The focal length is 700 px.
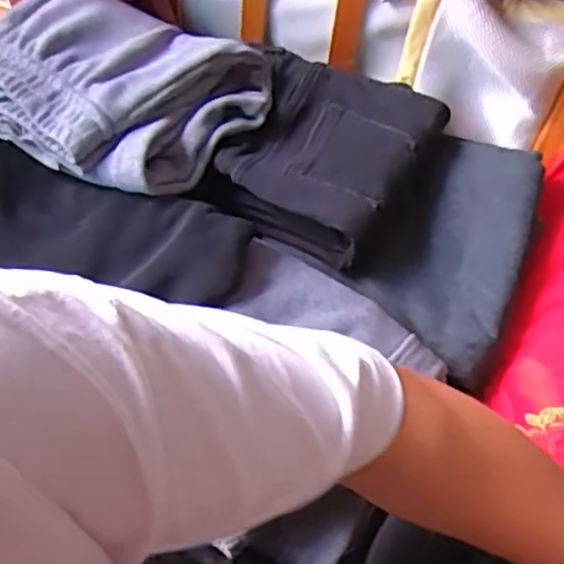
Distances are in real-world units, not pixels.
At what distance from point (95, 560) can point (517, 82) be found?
2.040 ft

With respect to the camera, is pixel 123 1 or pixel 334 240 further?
pixel 123 1

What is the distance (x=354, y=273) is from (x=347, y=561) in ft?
0.83

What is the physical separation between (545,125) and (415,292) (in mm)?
228

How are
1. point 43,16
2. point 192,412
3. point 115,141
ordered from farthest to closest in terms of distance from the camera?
point 43,16 > point 115,141 > point 192,412

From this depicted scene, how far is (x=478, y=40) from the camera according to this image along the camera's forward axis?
2.255ft

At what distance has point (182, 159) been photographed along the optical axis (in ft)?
2.13

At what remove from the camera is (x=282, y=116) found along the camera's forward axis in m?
0.71

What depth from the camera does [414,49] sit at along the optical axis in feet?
2.39

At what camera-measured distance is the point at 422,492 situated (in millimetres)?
368

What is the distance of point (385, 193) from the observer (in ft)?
2.23

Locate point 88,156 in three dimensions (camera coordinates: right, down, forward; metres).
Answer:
(-0.169, -0.109, 0.604)

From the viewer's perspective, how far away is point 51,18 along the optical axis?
2.230ft

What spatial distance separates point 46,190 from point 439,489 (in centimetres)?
45.7

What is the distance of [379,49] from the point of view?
0.76m

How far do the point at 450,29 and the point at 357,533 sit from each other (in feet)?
1.56

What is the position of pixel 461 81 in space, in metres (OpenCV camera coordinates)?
(0.185, -0.207, 0.730)

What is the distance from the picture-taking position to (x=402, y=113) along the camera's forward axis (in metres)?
0.71

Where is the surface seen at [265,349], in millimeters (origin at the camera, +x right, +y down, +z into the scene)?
(-7, 30, 315)

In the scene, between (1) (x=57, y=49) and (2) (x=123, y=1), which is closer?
(1) (x=57, y=49)

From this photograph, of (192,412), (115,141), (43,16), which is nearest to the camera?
(192,412)

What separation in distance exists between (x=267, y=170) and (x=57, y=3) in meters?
0.28
